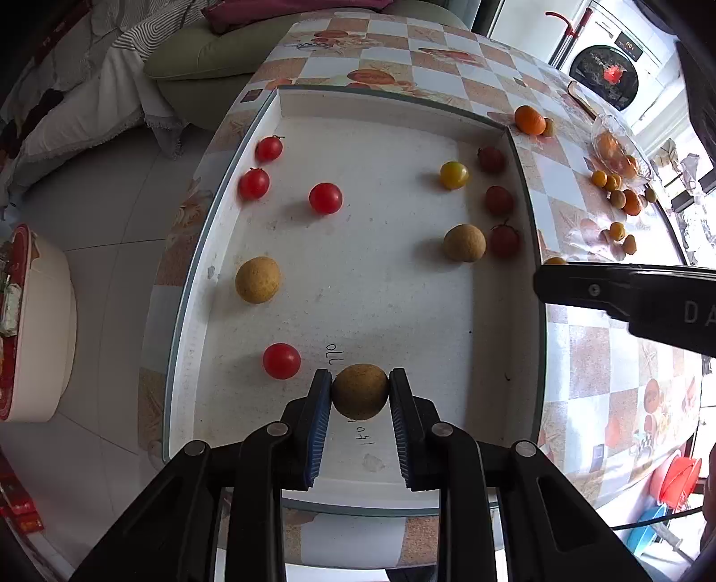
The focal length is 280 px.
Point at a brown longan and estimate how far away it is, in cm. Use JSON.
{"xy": [360, 392], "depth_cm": 11.0}
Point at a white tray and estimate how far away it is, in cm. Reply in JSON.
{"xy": [381, 291], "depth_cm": 17.0}
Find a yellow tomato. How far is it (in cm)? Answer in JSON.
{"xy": [453, 175], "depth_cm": 18.1}
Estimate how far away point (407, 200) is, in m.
0.189
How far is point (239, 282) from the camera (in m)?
0.144
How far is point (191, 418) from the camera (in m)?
0.141
